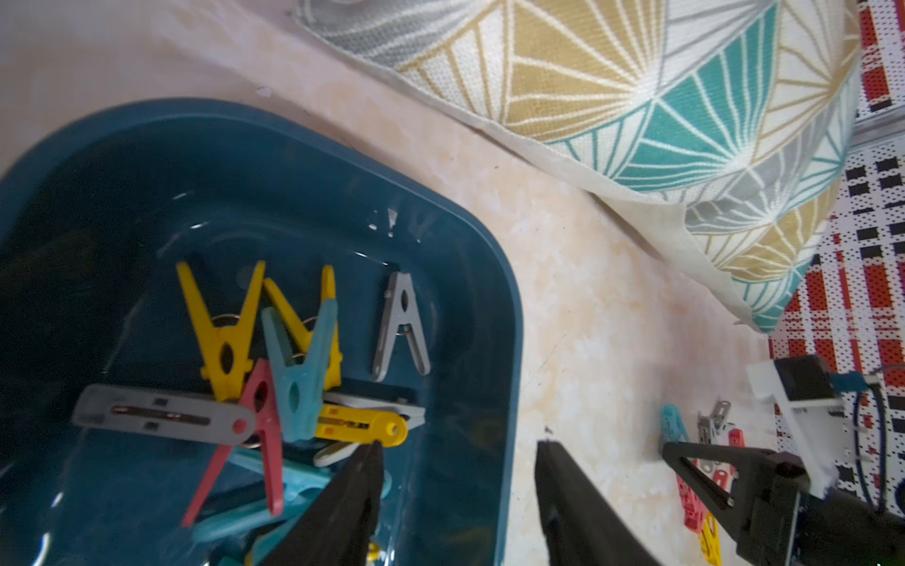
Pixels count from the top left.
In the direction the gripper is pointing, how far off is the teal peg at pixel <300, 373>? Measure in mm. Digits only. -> 41
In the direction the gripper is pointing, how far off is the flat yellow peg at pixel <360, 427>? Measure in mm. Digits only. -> 38
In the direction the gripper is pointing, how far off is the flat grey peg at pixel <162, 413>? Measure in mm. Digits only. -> 18
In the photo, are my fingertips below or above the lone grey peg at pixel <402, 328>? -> Below
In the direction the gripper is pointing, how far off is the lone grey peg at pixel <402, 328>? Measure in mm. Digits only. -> 88
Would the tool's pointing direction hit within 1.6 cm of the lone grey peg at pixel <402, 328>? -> No
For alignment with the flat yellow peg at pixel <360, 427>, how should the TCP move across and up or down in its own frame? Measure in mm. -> left: 44, down: 33
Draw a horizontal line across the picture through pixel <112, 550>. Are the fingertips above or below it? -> Above
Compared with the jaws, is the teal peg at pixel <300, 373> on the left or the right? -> left
